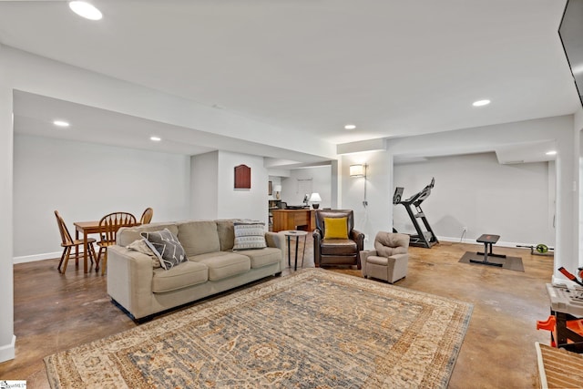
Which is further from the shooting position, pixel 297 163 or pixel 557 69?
pixel 297 163

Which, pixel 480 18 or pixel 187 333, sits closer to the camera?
pixel 480 18

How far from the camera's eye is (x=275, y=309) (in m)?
2.76

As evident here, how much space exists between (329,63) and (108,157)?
5.31 metres

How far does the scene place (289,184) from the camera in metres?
10.7

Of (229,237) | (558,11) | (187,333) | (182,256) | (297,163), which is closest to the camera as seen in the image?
(558,11)

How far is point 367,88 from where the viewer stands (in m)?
2.87

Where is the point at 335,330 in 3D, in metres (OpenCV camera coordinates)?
(0.40, 1.22, 2.35)

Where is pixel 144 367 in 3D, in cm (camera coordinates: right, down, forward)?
(-103, 121, 183)

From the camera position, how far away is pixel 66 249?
425 centimetres

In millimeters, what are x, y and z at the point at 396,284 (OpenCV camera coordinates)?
(1447, 1241, 3596)

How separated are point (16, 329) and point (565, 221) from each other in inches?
255

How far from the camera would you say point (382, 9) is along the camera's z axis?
1627mm

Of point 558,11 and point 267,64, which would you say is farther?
point 267,64

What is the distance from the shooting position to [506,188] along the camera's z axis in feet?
20.6

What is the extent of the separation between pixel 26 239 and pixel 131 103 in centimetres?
397

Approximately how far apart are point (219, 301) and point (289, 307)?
79 centimetres

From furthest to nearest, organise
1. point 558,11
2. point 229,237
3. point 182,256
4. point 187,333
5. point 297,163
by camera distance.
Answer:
point 297,163, point 229,237, point 182,256, point 187,333, point 558,11

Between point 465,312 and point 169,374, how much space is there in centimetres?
284

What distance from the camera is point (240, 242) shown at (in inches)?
142

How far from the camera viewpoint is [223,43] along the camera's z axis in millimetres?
2012

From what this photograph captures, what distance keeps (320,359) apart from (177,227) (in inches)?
91.9

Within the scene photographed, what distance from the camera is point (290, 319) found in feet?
8.34
